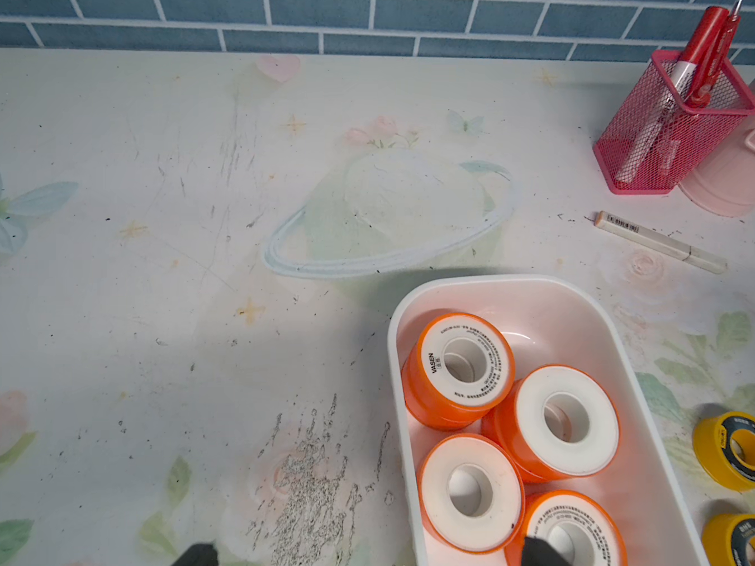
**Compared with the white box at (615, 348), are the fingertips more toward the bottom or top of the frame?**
bottom

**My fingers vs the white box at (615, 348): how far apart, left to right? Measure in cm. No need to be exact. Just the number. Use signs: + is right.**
+17

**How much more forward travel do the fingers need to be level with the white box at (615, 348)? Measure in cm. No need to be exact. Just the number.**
17

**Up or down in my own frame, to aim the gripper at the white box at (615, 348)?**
down

